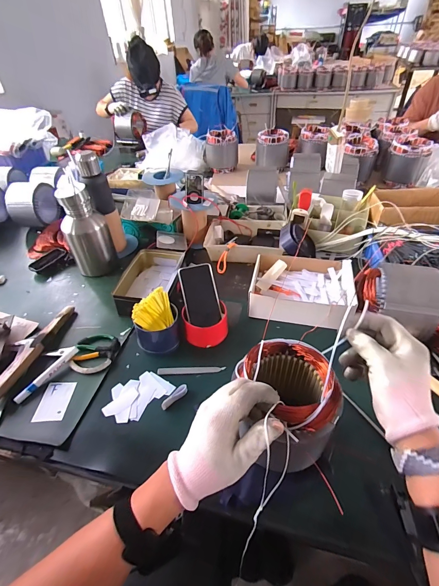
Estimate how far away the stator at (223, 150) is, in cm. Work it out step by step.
Edge pixels: (221, 129), (221, 172)
Actual span ≈ 21.0 cm
Span in the image = 172 - 129 = 43 px
Focal length ≈ 300 px
Distance = focal length * actual span / span in the image = 300 * 21.0 / 43 = 146.5 cm
